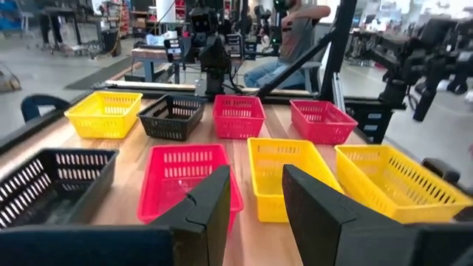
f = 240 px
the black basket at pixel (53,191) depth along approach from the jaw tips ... 193 millimetres
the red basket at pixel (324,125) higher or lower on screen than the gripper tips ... Higher
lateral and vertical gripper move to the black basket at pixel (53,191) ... Left: 274 millimetres / down: 133 millimetres
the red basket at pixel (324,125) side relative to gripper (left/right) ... Right
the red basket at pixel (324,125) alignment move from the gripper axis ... Right: 171 millimetres / down: 97 millimetres
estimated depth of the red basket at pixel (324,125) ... 510 millimetres
